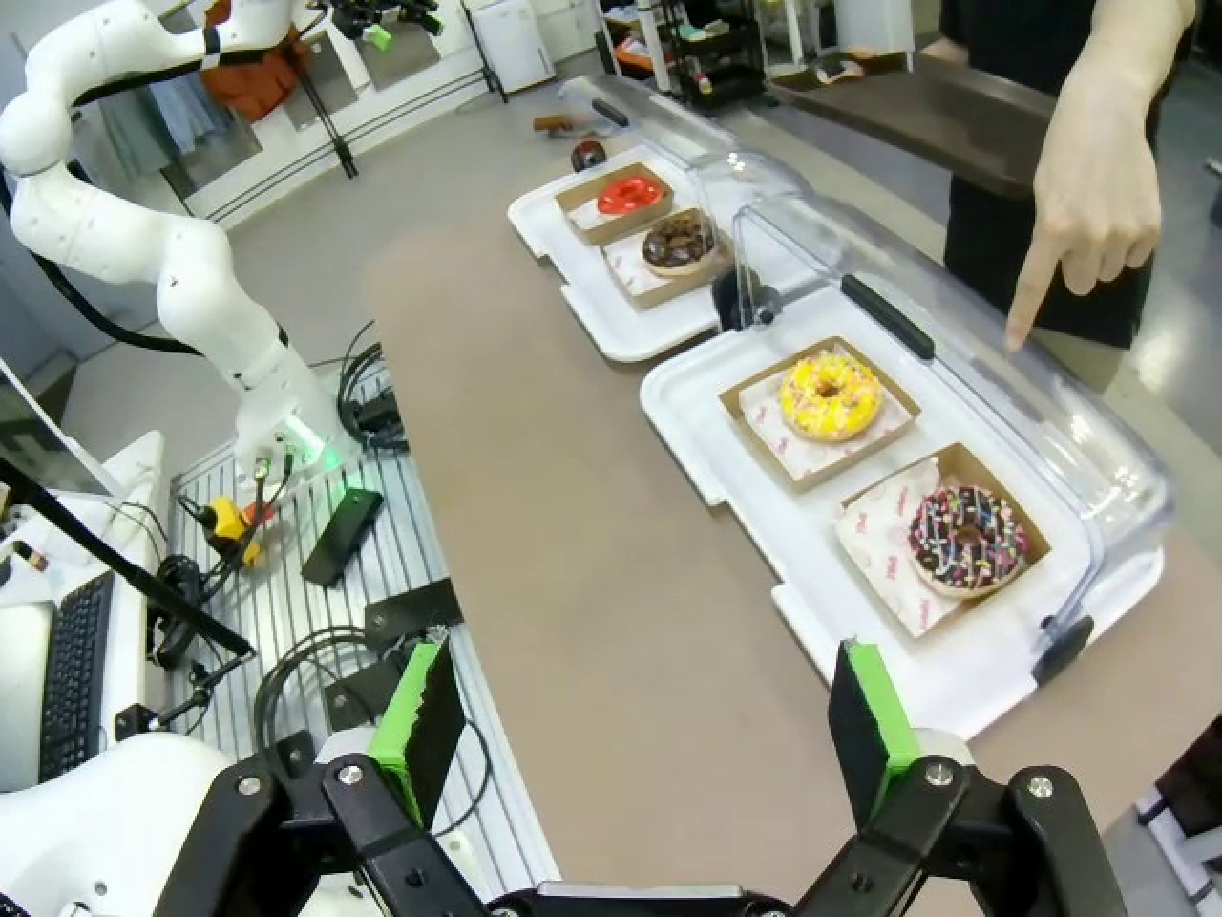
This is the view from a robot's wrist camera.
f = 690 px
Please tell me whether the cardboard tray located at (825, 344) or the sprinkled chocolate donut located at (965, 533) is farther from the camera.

The cardboard tray.

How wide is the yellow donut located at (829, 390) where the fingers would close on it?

Approximately 9.5 cm.

